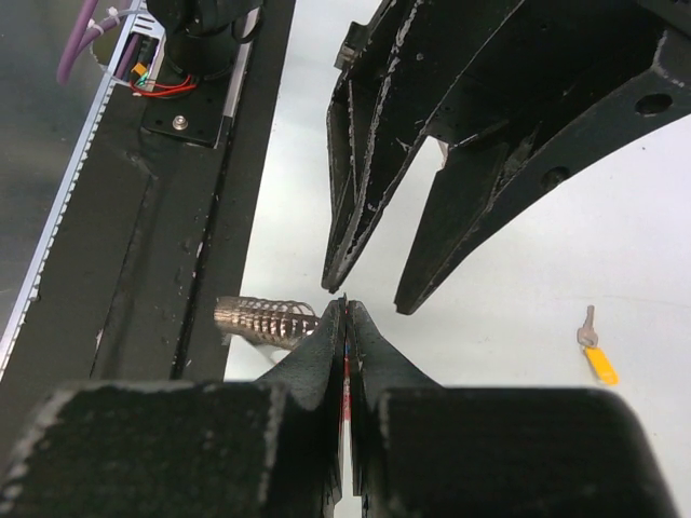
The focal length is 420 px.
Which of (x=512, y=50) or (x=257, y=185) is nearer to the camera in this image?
(x=512, y=50)

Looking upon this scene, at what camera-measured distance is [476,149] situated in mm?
160

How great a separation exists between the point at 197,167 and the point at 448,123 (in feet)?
1.024

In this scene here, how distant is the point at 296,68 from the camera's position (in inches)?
19.16

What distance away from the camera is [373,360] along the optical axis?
91 millimetres

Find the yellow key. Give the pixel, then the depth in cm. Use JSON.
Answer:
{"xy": [596, 362], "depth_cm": 45.7}

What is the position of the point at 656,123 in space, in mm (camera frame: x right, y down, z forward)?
(81, -36, 110)

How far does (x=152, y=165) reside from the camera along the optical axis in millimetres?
401

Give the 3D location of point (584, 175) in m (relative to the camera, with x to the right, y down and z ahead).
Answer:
(0.312, -0.115, 0.558)

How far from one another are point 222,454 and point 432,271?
0.137m

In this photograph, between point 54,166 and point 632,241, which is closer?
point 54,166

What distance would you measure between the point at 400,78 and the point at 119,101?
0.399 metres

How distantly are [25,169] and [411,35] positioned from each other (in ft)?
1.334

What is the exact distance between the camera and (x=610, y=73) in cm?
10.8

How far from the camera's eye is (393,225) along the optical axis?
0.453 meters

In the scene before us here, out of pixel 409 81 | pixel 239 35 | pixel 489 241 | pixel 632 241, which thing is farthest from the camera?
pixel 632 241

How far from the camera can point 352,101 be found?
15.4 centimetres

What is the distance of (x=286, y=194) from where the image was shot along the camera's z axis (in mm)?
432
